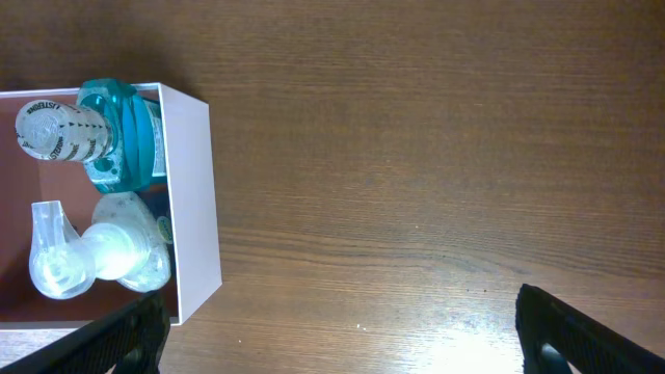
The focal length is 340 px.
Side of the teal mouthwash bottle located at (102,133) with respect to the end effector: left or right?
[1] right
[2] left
[2] left
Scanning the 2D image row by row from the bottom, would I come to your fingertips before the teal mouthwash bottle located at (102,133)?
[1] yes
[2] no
[1] yes
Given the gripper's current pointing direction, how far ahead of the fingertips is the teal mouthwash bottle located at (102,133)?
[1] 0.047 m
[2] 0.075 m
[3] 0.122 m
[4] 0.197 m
[3] 0.122 m
